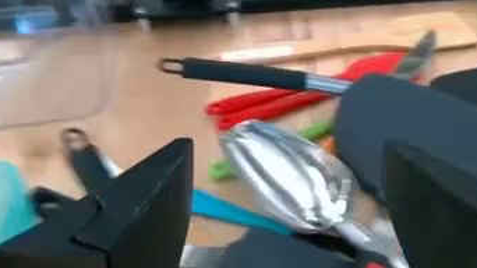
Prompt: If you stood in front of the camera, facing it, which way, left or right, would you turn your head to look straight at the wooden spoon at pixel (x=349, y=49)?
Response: left

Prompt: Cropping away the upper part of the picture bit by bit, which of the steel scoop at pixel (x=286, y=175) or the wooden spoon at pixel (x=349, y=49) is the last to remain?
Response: the steel scoop

